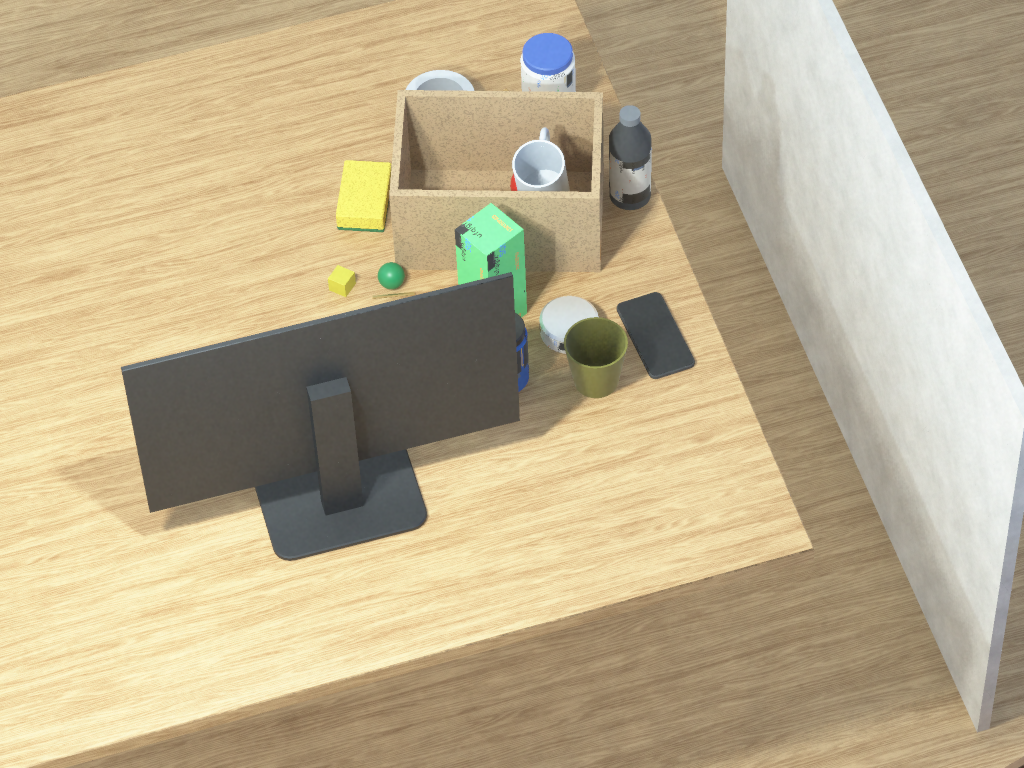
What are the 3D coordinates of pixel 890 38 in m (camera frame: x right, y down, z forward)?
(0.672, -0.614, 6.200)

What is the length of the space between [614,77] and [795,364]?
0.700 meters

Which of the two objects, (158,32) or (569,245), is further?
(158,32)

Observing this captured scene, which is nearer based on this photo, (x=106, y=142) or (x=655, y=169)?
(x=106, y=142)

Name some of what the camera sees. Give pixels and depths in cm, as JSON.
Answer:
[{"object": "sponge", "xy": [364, 196], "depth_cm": 516.1}, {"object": "cup", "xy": [595, 355], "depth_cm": 499.4}]

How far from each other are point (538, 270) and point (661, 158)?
99.2 centimetres

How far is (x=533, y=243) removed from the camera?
199.17 inches

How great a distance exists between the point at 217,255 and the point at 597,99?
0.606 meters

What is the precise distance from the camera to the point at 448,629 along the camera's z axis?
4748 millimetres

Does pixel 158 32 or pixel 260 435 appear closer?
pixel 260 435

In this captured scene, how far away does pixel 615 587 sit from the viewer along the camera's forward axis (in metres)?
4.781

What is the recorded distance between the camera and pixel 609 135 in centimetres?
509.3

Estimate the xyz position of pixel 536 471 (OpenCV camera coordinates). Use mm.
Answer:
(34, 123, 4900)

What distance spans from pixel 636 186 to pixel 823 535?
76.1 centimetres

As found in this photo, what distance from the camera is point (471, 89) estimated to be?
207.12 inches

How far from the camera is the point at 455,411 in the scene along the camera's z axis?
4.792 m

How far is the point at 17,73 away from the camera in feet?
20.374

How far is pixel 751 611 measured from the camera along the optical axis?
549.4cm
